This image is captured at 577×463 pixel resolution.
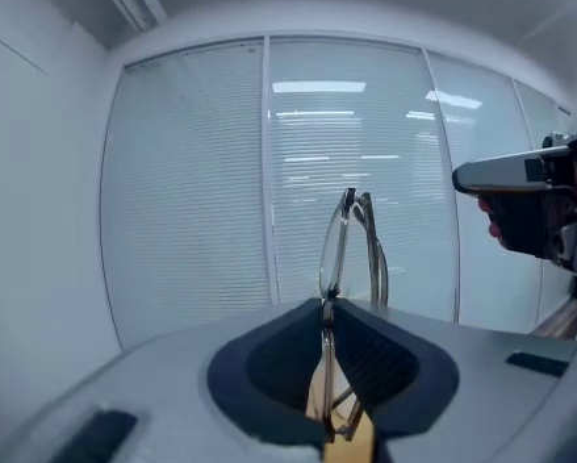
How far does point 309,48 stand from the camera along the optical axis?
0.894 meters

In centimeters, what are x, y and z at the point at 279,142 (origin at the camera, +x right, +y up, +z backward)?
(-5.7, 44.7, -94.7)

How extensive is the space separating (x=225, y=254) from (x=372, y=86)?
124.3cm

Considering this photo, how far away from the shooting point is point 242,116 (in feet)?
3.133

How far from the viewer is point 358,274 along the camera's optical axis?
96.0 cm

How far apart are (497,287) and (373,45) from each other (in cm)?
189.6

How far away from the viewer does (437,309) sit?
95.5cm

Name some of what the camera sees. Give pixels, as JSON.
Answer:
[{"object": "glasses", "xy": [335, 247]}]

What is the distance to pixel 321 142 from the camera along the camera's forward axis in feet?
3.060

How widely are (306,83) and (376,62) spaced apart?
49.0 cm

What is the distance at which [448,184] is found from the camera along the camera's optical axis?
900mm

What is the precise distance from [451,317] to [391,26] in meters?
2.049

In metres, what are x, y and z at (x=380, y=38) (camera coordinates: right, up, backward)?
(0.555, 1.255, -0.836)

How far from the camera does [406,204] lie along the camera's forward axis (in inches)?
36.46

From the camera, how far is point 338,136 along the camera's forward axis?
3.032 feet
